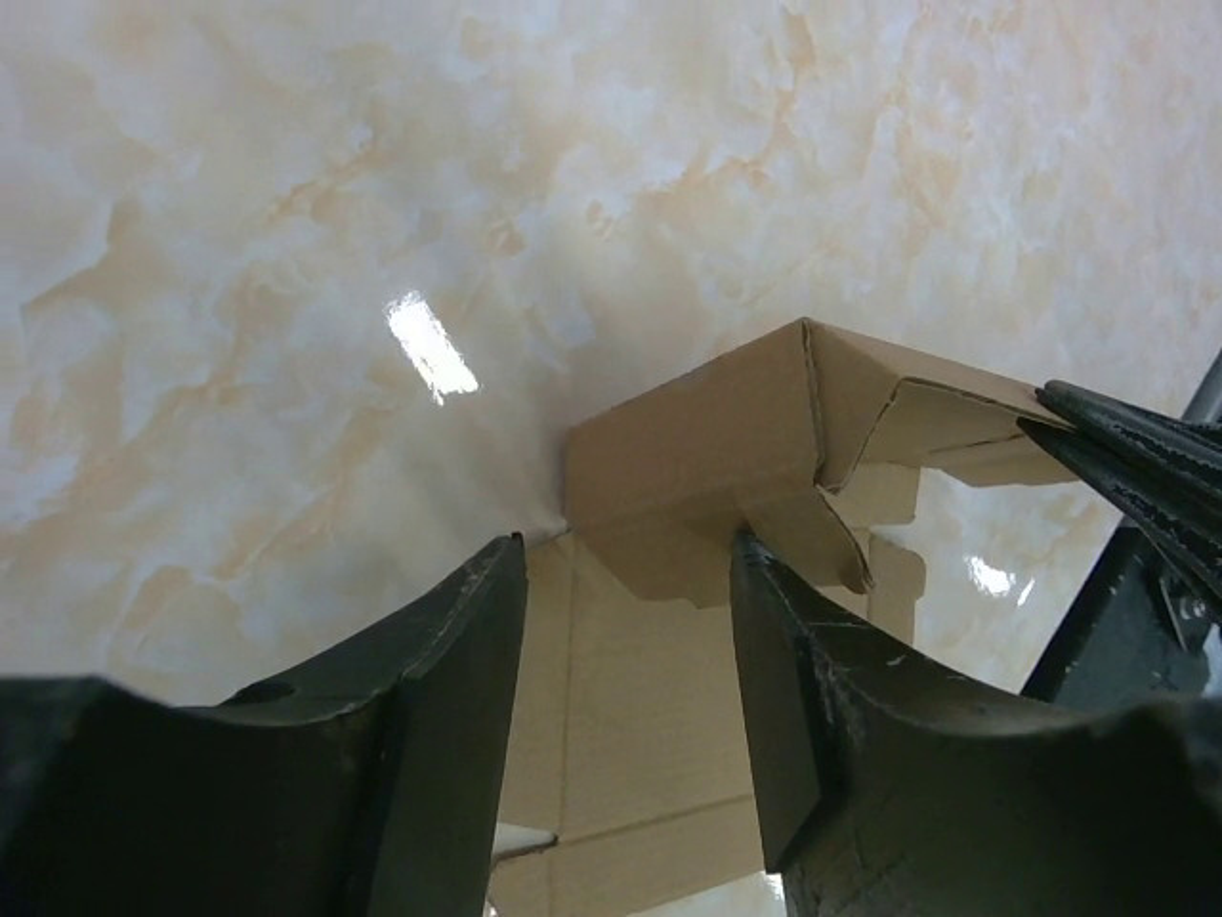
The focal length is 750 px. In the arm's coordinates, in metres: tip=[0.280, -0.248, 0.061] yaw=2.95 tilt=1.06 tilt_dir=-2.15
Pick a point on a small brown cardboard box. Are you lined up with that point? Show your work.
Small brown cardboard box: pixel (799, 438)
Going straight down, the gripper lands at: (523, 546)
Gap right in the image ≈ 0.014 m
Gap up in the image ≈ 0.021 m
Image right, in the arm's axes = (cos(yaw), sin(yaw)) = (cos(2.95), sin(2.95)) = (-0.982, 0.190)
Image up, in the arm's axes = (-sin(yaw), cos(yaw)) = (-0.190, -0.982)
Move = gap right × image right + gap up × image up = 0.014 × (-0.982, 0.190) + 0.021 × (-0.190, -0.982) = (-0.018, -0.018) m
Target = tip + move = (0.280, -0.248) + (-0.018, -0.018) = (0.262, -0.266) m
Length of the move = √((-0.018)² + (-0.018)²) = 0.025 m
Lined up (within 0.02 m)? 0.025 ≥ 0.02, so no
